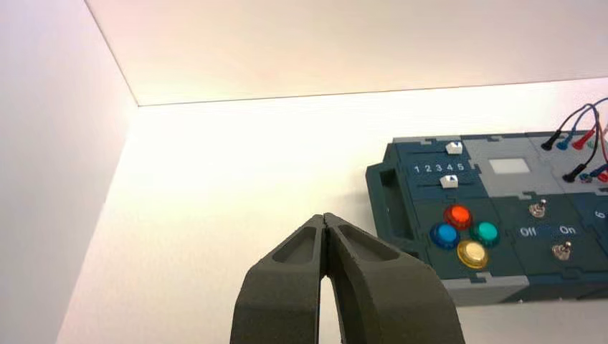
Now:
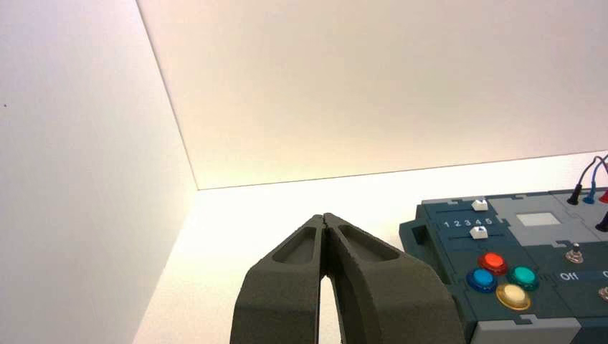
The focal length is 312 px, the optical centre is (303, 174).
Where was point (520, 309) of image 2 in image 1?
[477, 268]
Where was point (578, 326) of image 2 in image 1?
[526, 283]
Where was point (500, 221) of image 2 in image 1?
[472, 167]
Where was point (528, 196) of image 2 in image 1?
[504, 138]
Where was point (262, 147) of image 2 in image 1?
[213, 57]
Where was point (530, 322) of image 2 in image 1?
[485, 280]
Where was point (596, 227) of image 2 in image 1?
[563, 177]
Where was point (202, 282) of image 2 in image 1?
[149, 221]
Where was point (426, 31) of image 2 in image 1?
out of view
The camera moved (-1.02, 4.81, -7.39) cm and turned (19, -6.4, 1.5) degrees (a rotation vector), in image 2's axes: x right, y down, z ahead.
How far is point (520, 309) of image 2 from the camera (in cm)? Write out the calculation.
Same point in image 1: (477, 268)
Lens distortion: small
Corrected for the turn = (477, 268) rotated by (-19, 6.4, -1.5) degrees = (570, 407)
Disparity in y = 407 - 309 = 98 px
Pixels from centre = 407 - 174 = 233 px
Depth = (focal length * move down - pixels from centre * move ahead) / disparity = (312 * 4.81 - 233 * (-7.39)) / 98 = (1500.72 - (-1721.87)) / 98 = 3222.59 / 98 = 32.9 cm
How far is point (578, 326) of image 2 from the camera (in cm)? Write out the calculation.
Same point in image 1: (526, 283)
Lens distortion: small
Corrected for the turn = (526, 283) rotated by (-19, 6.4, -1.5) degrees = (647, 433)
Disparity in y = 433 - 326 = 107 px
Pixels from centre = 433 - 174 = 259 px
Depth = (focal length * move down - pixels from centre * move ahead) / disparity = (312 * 4.81 - 259 * (-7.39)) / 107 = (1500.72 - (-1914.01)) / 107 = 3414.73 / 107 = 31.9 cm
